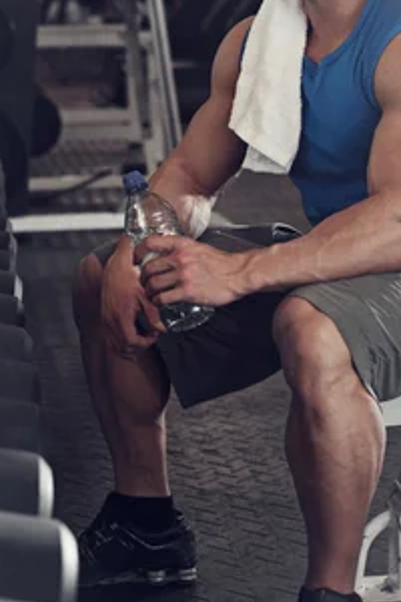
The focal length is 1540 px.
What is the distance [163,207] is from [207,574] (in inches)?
20.4

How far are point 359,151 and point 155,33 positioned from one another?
3086mm

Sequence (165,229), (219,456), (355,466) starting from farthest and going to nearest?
(219,456) > (165,229) > (355,466)

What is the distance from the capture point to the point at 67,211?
527 centimetres

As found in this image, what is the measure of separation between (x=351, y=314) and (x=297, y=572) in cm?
54

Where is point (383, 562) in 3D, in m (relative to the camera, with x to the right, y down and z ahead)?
(0.27, 0.38, 2.23)

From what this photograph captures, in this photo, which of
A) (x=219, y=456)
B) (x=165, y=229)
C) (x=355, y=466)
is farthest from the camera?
(x=219, y=456)

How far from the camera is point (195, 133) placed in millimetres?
2192

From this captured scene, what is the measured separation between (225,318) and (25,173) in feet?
9.56

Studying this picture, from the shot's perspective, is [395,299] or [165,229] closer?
[395,299]

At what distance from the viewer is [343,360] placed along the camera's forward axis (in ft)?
5.71

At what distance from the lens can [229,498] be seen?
2.49 meters

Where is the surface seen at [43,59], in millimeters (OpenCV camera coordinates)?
(-1105, -1698, 10856)

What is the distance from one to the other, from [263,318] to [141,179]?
0.80ft

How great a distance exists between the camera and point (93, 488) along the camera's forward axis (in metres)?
2.49

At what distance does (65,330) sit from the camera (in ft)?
12.0

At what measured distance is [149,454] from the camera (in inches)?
82.8

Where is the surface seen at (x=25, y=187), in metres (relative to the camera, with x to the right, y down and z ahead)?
(-0.56, -0.36, 4.90)

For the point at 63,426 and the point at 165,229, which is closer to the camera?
the point at 165,229

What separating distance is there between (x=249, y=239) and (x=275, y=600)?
510 mm

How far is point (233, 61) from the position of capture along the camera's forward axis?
6.99ft

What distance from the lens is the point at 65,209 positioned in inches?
209

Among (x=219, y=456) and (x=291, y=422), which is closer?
(x=291, y=422)
